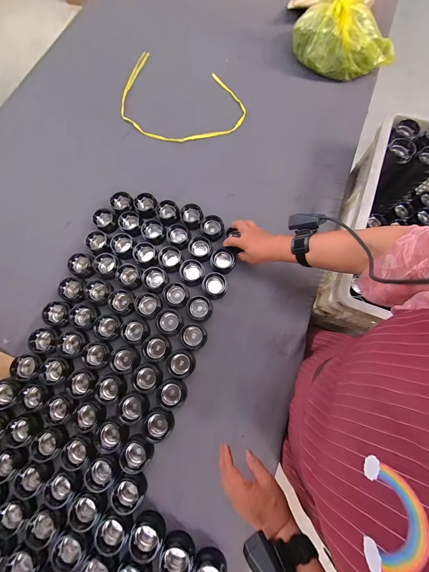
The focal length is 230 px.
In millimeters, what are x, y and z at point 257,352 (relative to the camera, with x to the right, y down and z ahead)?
(111, 172, 588)

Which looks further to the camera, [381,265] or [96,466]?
[96,466]

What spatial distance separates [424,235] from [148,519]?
69.1 cm

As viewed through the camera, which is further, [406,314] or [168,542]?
[168,542]

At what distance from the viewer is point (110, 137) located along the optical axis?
0.73 m

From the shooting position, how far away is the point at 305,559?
11.55 inches

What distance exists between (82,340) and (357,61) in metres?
1.19

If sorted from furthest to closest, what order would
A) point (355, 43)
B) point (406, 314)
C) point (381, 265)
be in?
point (355, 43) > point (381, 265) > point (406, 314)

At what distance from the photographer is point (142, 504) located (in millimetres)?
477

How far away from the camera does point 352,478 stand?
183 mm

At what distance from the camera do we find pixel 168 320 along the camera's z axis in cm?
58.6

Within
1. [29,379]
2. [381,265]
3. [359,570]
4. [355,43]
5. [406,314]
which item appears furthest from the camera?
[355,43]

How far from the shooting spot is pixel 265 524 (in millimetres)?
326

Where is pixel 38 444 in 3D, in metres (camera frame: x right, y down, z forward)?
(-0.391, 0.352, 0.503)

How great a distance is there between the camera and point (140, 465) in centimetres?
49.0

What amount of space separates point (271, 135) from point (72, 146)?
0.81 meters

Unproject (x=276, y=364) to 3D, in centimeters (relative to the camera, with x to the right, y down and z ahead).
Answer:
(15.7, 19.8, 57.3)

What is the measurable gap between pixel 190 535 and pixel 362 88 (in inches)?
54.73

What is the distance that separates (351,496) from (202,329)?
0.42m

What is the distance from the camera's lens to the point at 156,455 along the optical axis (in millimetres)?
565

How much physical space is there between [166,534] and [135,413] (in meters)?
0.24

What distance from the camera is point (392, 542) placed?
147 mm

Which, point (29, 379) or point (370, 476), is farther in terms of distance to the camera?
point (29, 379)
